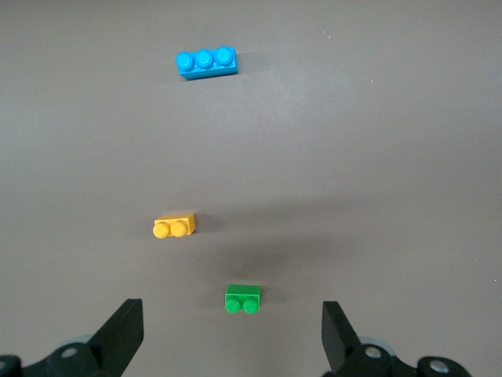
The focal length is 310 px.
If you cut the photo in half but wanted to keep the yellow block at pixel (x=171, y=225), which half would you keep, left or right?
left
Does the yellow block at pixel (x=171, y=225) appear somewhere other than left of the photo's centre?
no
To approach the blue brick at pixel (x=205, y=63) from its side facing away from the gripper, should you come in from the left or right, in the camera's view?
left
